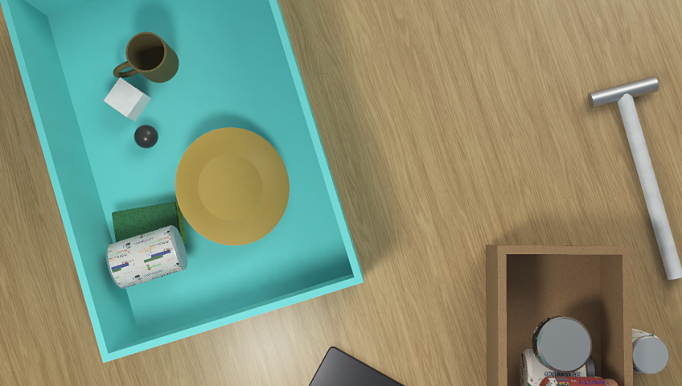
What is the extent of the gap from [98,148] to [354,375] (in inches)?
22.74

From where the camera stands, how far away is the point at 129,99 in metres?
1.297

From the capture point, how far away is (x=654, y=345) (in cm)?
120.4

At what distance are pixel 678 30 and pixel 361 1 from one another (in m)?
0.536

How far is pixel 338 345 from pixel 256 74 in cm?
47.8

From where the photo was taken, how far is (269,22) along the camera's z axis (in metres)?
1.346

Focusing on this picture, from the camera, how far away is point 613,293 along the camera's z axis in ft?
4.040

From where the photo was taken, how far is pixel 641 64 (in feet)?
4.343

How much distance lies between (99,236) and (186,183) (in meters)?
0.168

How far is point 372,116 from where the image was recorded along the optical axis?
1334 millimetres

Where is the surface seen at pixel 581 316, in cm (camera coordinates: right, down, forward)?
(39.8, 20.4, 129.9)

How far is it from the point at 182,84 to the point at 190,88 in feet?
0.050

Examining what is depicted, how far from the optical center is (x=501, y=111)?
1327 mm

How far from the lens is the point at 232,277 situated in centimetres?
132.2

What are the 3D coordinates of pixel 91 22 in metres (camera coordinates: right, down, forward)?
(-0.430, -0.293, 1.356)

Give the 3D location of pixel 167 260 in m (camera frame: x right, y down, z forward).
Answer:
(-0.268, 0.104, 1.218)

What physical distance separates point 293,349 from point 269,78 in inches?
18.08

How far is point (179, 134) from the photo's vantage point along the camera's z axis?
4.395ft
